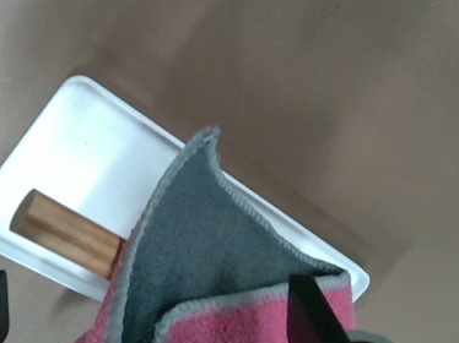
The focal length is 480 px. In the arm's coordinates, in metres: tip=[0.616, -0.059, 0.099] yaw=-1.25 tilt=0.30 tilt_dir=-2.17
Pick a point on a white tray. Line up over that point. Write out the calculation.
White tray: pixel (90, 152)
Spot straight below the gripper: (149, 301)
Gap right in the picture ≈ -0.018 m
Gap up in the picture ≈ 0.018 m
Picture right, in the arm's axes = (cos(yaw), sin(yaw)) = (cos(-1.25), sin(-1.25)) = (0.315, -0.949)
Picture up, in the arm's axes = (-sin(yaw), cos(yaw)) = (0.949, 0.315)
Move = gap right · picture right + gap up · picture up = -0.018 · (0.315, -0.949) + 0.018 · (0.949, 0.315) = (0.011, 0.023) m
Target = tip + move = (0.616, -0.059) + (0.011, 0.023) = (0.627, -0.036) m
Distance to move = √(0.011² + 0.023²) = 0.025 m
Lined up already (within 0.02 m)? 0.025 ≥ 0.02, so no
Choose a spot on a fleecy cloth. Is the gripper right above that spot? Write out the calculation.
Fleecy cloth: pixel (204, 268)
Spot straight below the gripper: (149, 301)
Gap right in the picture ≈ 0.020 m
Gap up in the picture ≈ 0.007 m
Picture right, in the arm's axes = (cos(yaw), sin(yaw)) = (cos(-1.25), sin(-1.25)) = (0.315, -0.949)
Picture up, in the arm's axes = (-sin(yaw), cos(yaw)) = (0.949, 0.315)
Move = gap right · picture right + gap up · picture up = 0.020 · (0.315, -0.949) + 0.007 · (0.949, 0.315) = (0.013, -0.017) m
Target = tip + move = (0.616, -0.059) + (0.013, -0.017) = (0.629, -0.076) m
Distance to move = √(0.013² + (-0.017)²) = 0.021 m
Lined up (within 0.02 m)? 0.021 ≥ 0.02, so no
